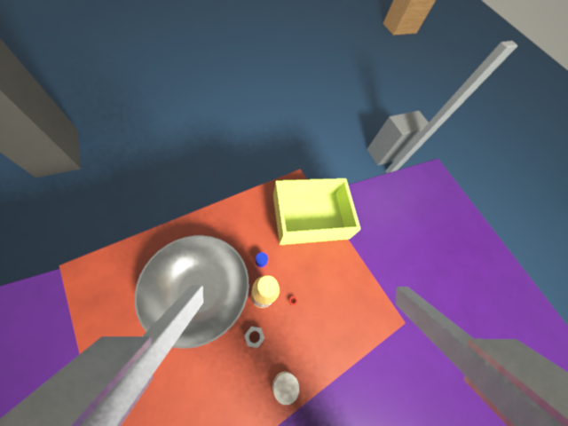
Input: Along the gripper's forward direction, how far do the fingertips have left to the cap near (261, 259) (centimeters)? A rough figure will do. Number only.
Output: 34
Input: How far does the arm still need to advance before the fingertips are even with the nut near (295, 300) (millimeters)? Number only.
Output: 327
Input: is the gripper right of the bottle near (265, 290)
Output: Yes.
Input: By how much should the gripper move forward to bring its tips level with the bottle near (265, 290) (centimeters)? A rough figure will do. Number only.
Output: 22
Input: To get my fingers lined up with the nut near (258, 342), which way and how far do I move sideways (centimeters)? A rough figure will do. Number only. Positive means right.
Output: -5
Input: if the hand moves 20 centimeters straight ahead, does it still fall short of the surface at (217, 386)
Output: Yes.
